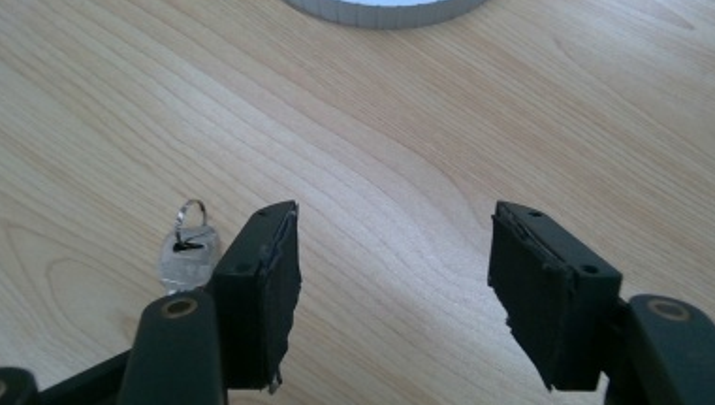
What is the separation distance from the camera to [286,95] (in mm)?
203

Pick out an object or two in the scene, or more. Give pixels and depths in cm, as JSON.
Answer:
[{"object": "keys", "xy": [189, 257], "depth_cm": 17.3}]

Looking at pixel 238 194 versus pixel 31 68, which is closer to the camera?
pixel 238 194

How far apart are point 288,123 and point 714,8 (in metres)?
0.24

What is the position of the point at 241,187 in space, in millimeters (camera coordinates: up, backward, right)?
(7, -188, -53)

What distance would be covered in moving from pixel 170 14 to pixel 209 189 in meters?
0.10

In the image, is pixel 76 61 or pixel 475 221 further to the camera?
pixel 76 61

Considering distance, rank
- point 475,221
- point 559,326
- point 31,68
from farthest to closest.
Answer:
point 31,68
point 475,221
point 559,326

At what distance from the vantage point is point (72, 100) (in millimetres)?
202

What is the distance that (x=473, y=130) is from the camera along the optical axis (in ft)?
0.65

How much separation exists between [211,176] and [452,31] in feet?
0.47

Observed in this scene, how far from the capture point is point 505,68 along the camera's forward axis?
20.7cm

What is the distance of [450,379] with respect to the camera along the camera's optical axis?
0.535ft

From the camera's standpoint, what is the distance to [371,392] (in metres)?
0.16

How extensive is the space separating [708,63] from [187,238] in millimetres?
271

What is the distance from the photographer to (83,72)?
207 millimetres

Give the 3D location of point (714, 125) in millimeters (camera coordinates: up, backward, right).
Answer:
(38, -198, 175)

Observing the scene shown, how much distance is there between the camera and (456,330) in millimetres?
169
